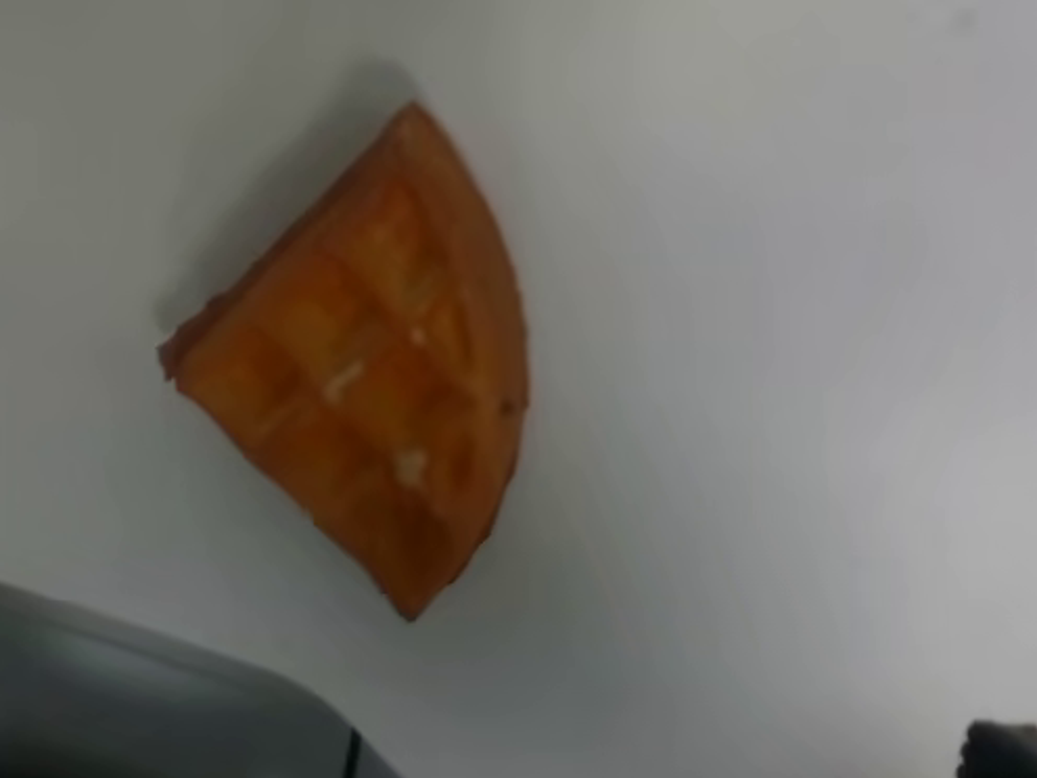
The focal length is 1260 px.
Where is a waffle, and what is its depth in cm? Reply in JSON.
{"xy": [362, 362], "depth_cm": 25.9}
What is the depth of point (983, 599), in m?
0.296
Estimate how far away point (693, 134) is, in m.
0.271
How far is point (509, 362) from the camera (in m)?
0.262
